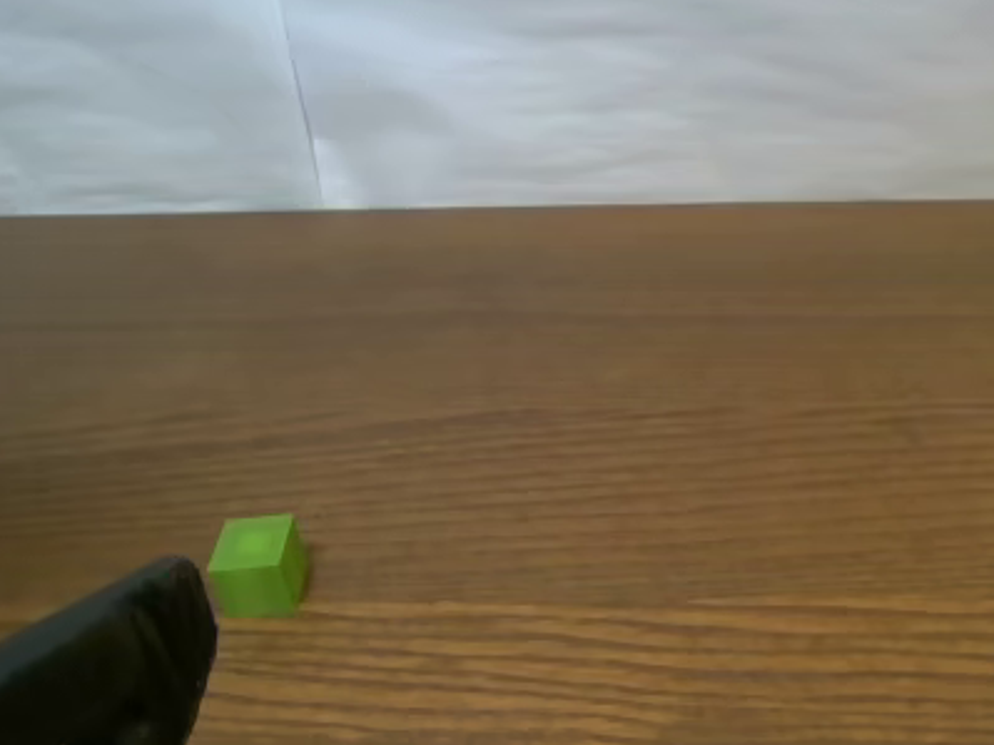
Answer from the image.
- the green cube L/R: left
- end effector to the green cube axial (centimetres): 15.2
